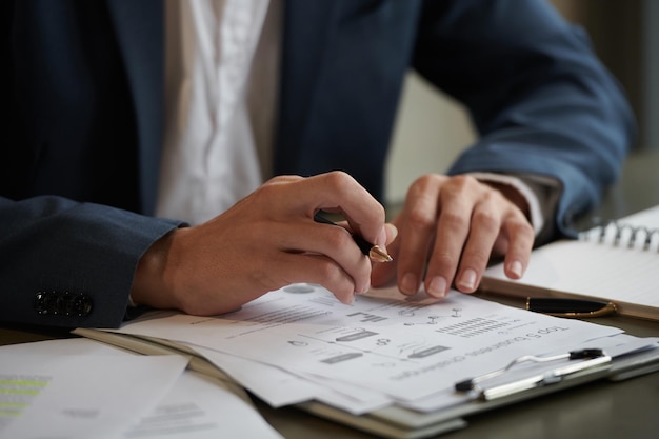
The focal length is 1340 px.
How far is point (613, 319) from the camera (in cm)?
98.6
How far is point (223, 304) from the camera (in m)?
0.98
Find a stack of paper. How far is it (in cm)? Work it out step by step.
Position in the image: (366, 343)
Opposite edges: (97, 335), (615, 343)
Apparent size = sqrt((615 - 97)**2 + (343 - 335)**2) = 518 px
True size ~ 35.3 cm
Depth = focal length * true size / apparent size = 1340 * 35.3 / 518 = 91.3 cm
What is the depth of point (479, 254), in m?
1.06
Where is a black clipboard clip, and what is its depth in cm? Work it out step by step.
Position in the image: (537, 378)
Opposite edges: (457, 391), (608, 356)
Apparent size = sqrt((608 - 457)**2 + (391 - 356)**2) = 155 px
True size ~ 9.7 cm
Depth = focal length * true size / apparent size = 1340 * 9.7 / 155 = 83.9 cm
